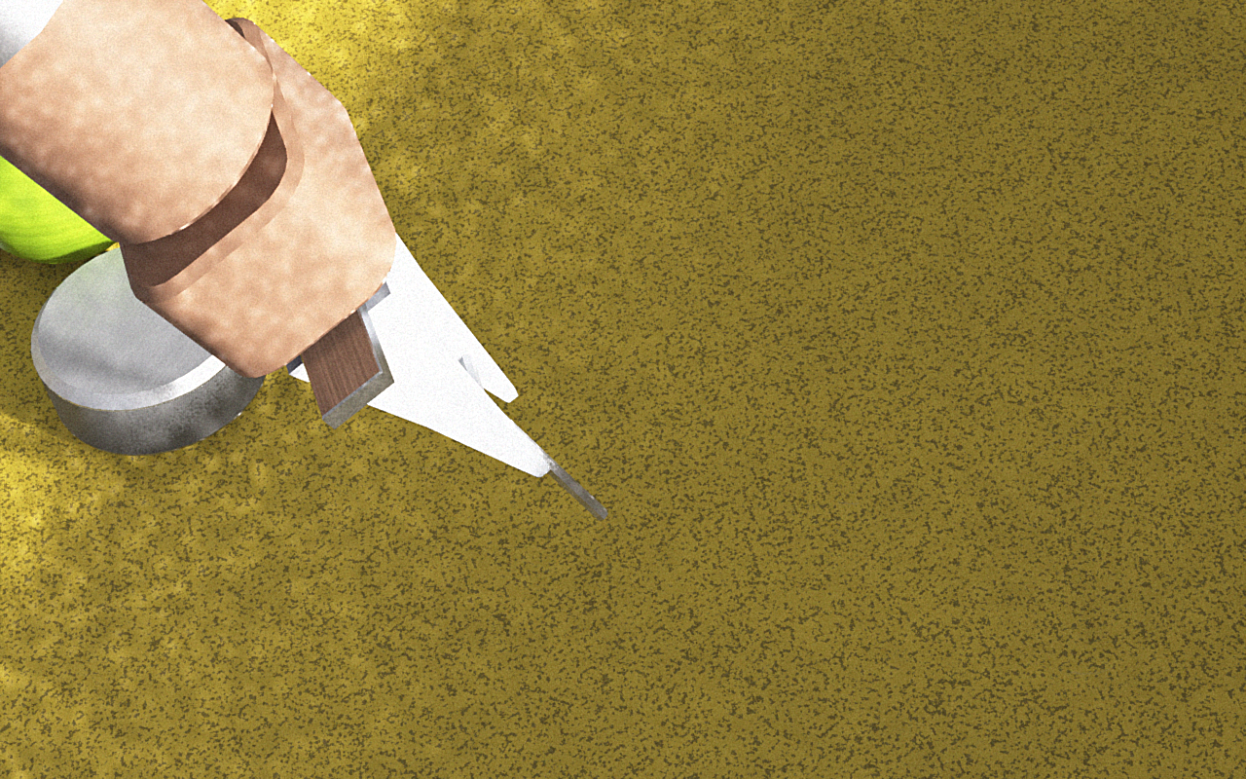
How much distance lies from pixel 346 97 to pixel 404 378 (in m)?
0.383

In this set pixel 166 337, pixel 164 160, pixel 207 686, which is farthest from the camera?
pixel 166 337

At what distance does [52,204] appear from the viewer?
0.885 meters

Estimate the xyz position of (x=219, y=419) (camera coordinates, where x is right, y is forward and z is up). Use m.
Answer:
(-0.150, 0.857, -0.011)

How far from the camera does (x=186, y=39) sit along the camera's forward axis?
547 mm

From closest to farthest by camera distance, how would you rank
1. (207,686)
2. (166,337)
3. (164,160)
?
(164,160) < (207,686) < (166,337)

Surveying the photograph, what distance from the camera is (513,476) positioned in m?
0.835

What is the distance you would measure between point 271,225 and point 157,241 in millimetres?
35

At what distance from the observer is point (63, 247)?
900 mm

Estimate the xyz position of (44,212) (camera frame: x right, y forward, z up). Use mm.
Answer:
(-222, 887, 68)

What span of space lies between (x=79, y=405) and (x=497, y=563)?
0.547ft

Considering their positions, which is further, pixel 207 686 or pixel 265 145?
pixel 207 686

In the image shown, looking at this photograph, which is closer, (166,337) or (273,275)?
(273,275)

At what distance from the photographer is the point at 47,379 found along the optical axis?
0.850 metres

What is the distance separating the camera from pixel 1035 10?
0.959 metres

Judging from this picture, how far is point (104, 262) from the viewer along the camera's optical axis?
88.1 cm

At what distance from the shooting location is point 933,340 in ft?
2.794

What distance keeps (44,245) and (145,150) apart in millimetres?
369

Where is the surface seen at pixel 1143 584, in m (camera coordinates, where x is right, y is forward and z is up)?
(0.174, 0.772, -0.065)

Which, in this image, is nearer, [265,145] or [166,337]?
[265,145]

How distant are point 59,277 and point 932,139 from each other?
35.4cm

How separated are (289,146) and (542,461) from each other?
0.148m

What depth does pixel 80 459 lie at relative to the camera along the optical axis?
866 mm
